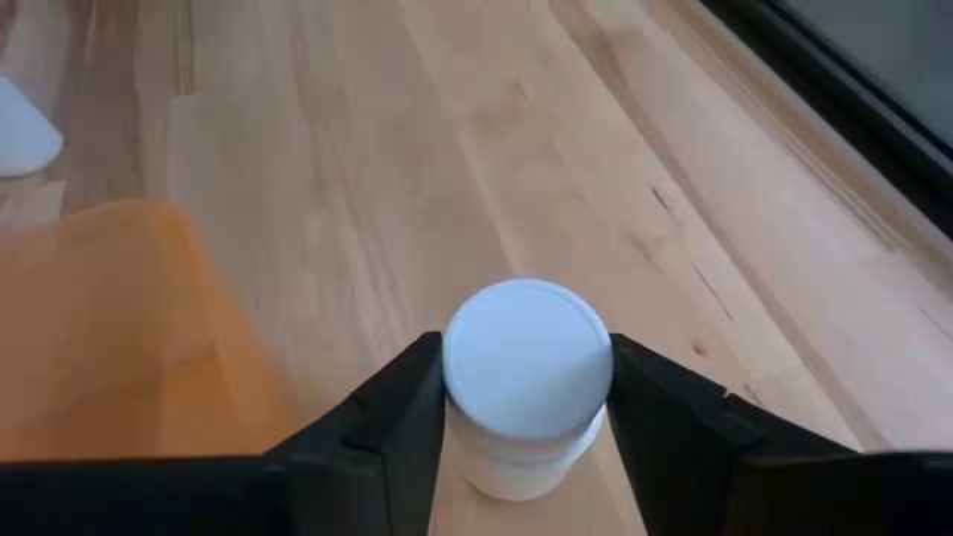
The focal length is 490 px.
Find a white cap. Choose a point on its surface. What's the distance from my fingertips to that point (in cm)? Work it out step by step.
Where the fingertips would meet: pixel (533, 353), depth ≈ 10.9 cm
White cap: pixel (527, 344), depth ≈ 9.7 cm
Ahead = object depth − fingertip depth = 9.7 − 10.9 = -1.2 cm
Right of the fingertips ≈ -0.2 cm
Down from the fingertips ≈ -0.4 cm
Distance = √(ahead² + right² + down²) = √((-1.2)² + (-0.2)² + (-0.4)²) = 1.3 cm
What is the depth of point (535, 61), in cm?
27.1
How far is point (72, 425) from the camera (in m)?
0.159
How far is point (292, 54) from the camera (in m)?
0.273
